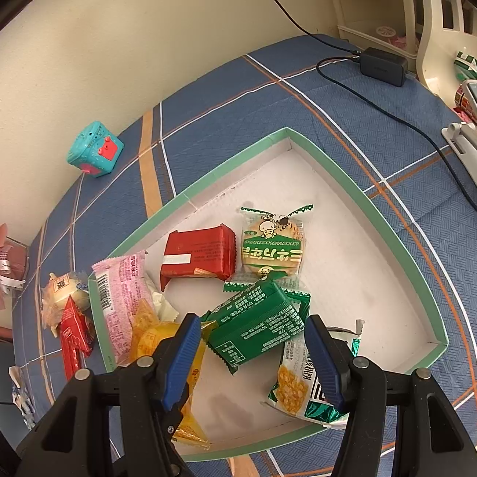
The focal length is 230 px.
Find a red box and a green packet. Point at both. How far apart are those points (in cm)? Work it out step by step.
Red box: at (197, 254), depth ~ 18.3 cm
Green packet: at (259, 318), depth ~ 13.9 cm
Gap across the image ~ 6.4 cm
Depth gap = 18.3 - 13.9 = 4.4 cm
Total distance = sqrt(gap across the image**2 + depth gap**2) = sqrt(6.4**2 + 4.4**2) = 7.8 cm
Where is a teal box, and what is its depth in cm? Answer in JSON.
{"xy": [95, 149], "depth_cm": 28.8}
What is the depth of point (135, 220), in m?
0.263
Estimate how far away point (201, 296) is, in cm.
20.1
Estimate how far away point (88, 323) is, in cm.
22.8
